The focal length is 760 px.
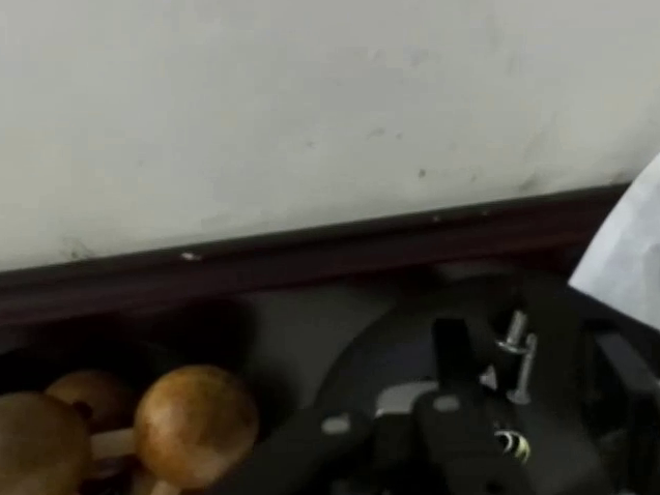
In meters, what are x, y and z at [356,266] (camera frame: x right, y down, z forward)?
(0.006, 0.004, 0.166)

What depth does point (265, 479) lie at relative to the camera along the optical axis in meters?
0.106

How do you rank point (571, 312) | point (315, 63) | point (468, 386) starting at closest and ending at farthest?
1. point (468, 386)
2. point (315, 63)
3. point (571, 312)

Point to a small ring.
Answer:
[514,445]

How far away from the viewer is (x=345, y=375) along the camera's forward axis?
0.583 feet

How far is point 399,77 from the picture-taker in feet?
0.513

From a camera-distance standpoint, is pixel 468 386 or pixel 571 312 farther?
pixel 571 312

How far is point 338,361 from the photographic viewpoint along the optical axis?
0.176m

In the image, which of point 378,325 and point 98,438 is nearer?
point 98,438

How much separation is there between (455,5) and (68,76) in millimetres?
76

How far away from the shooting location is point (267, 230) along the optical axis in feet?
0.559

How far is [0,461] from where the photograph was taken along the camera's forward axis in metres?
0.137

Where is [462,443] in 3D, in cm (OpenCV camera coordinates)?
(1.9, 2.9, 10.9)

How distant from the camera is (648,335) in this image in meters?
0.175

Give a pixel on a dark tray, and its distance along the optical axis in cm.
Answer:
(304, 252), 16.6 cm

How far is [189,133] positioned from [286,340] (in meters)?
0.050

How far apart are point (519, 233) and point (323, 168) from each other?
0.149 feet

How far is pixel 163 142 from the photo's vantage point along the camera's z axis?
0.523 ft

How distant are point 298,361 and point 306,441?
61 millimetres
